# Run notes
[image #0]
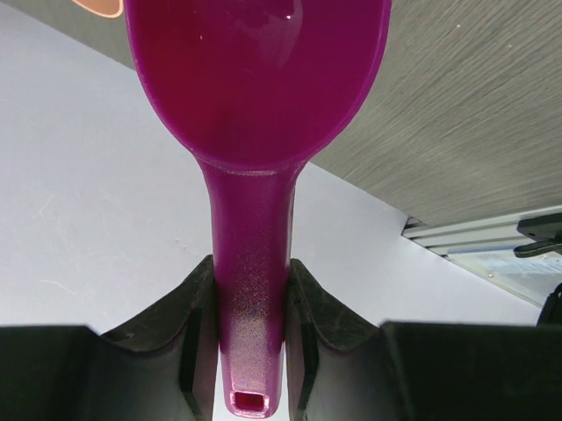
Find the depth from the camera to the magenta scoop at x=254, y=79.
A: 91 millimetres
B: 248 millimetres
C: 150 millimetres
A
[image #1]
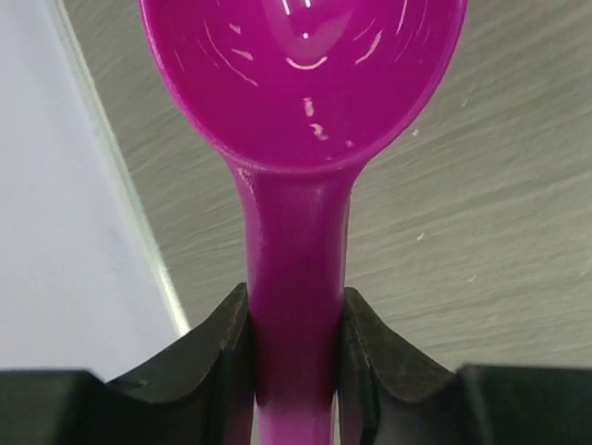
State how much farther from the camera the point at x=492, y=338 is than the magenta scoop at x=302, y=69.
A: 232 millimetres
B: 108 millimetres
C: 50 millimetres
A
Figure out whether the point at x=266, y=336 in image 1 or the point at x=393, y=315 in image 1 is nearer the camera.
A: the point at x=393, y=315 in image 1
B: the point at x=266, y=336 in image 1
B
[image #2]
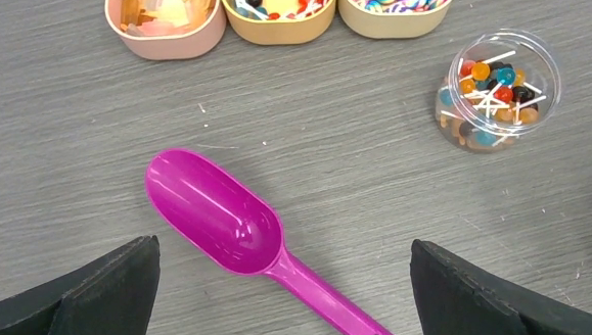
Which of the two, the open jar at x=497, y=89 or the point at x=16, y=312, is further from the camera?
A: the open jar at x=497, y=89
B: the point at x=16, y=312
A
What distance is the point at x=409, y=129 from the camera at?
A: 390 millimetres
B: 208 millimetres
A
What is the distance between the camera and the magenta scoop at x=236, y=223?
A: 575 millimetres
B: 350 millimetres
B
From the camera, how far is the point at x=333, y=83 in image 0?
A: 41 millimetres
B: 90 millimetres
B
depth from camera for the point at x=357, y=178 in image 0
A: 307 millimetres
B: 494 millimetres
B
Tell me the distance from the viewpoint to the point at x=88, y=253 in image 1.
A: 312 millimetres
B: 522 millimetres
B
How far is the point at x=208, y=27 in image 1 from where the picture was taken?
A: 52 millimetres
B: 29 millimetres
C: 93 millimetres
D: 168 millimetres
C
